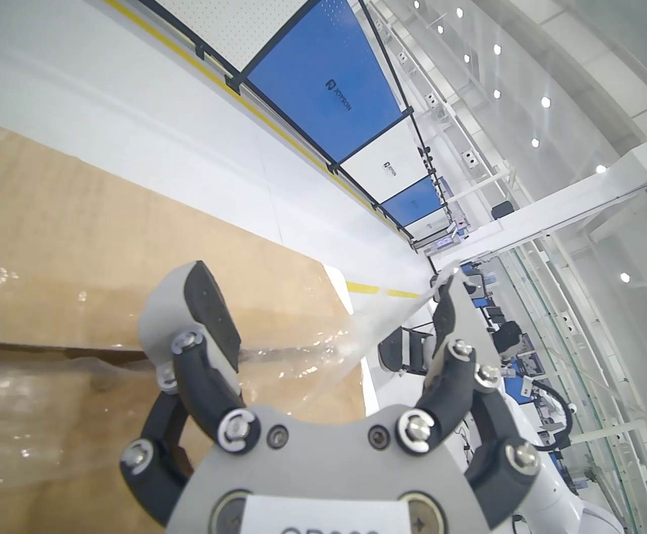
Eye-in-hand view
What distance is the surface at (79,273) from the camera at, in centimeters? 11.5 cm
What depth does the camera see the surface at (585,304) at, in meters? 5.112 m
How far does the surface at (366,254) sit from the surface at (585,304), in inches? 233.5 in
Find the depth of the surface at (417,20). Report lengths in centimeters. 528.5 cm
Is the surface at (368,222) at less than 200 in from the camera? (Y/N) Y
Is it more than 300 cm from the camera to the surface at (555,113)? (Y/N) Y
